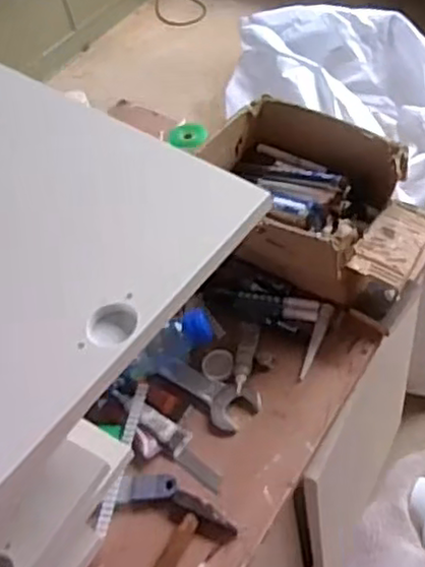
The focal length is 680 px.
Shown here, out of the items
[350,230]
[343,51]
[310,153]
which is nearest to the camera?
[350,230]

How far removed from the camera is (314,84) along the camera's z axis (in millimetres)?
1072

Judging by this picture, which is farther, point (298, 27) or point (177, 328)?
point (298, 27)

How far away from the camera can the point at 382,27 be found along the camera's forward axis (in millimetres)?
1137

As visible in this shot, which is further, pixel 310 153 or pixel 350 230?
pixel 310 153

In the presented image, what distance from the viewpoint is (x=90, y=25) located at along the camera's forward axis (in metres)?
2.464

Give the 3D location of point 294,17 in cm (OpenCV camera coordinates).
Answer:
(15.2, -50.0, 121.3)

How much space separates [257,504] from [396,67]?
0.799 m

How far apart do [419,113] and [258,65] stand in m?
0.297

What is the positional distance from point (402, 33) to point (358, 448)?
2.552 ft

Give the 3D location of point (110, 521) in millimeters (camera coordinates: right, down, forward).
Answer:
(-99, 242, 760)

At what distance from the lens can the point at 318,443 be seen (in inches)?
30.24

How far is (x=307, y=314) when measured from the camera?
0.851 meters

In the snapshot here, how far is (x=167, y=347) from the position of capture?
2.742ft

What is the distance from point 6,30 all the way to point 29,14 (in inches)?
4.15

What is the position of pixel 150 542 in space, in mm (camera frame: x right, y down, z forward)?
(-58, 268, 768)

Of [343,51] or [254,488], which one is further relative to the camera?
[343,51]

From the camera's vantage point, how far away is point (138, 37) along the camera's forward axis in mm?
2477

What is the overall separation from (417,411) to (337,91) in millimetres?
771

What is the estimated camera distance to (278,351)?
0.835 metres

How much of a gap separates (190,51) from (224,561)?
2009mm

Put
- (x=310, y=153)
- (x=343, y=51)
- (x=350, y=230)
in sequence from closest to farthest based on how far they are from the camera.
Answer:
1. (x=350, y=230)
2. (x=310, y=153)
3. (x=343, y=51)

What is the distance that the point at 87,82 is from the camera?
2.324 m
